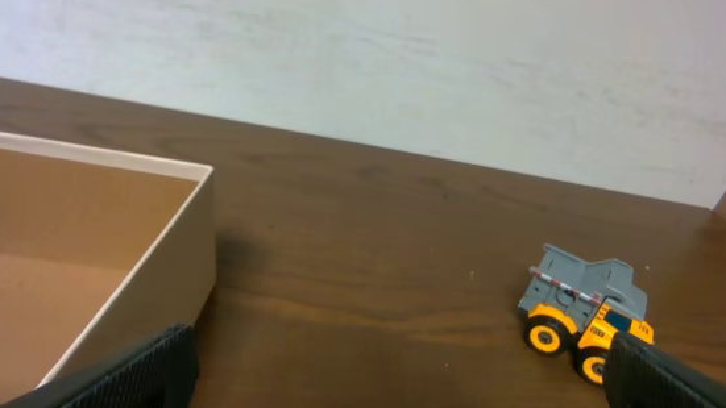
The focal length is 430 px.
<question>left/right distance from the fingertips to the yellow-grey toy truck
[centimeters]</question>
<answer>Right: 13.8 cm.</answer>
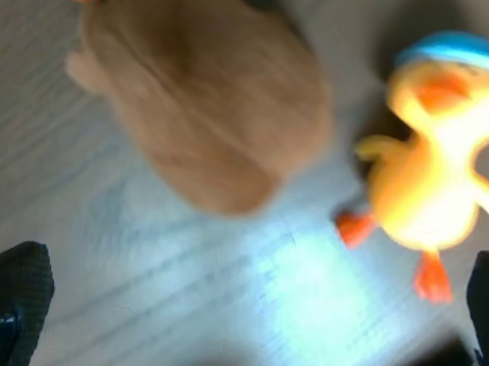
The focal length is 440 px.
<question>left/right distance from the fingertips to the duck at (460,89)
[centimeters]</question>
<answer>Right: 8.6 cm.</answer>
